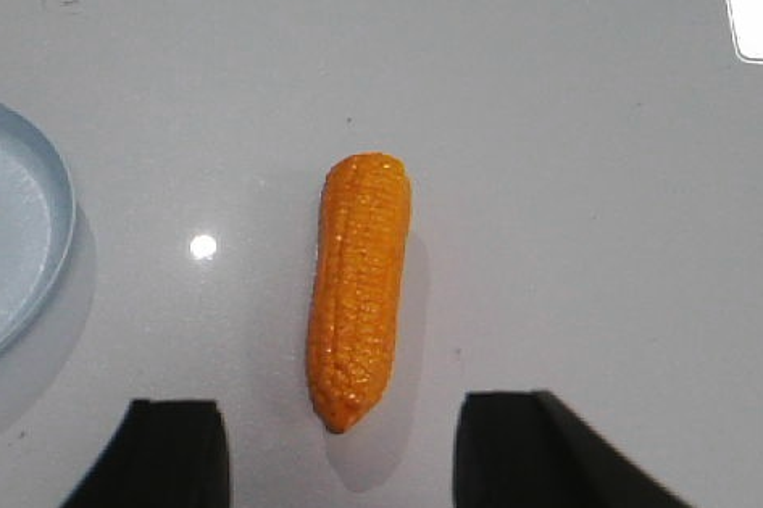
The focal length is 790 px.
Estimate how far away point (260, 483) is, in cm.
34.4
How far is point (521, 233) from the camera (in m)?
0.407
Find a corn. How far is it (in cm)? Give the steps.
Pixel: (365, 208)
Opposite edges: (342, 432), (371, 154)
Apparent size = sqrt((371 - 342)^2 + (432 - 154)^2) = 280 px
Physical size ≈ 13.1 cm
Depth = focal length * physical size / apparent size = 790 * 13.1 / 280 = 37.0 cm
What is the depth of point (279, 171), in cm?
43.1
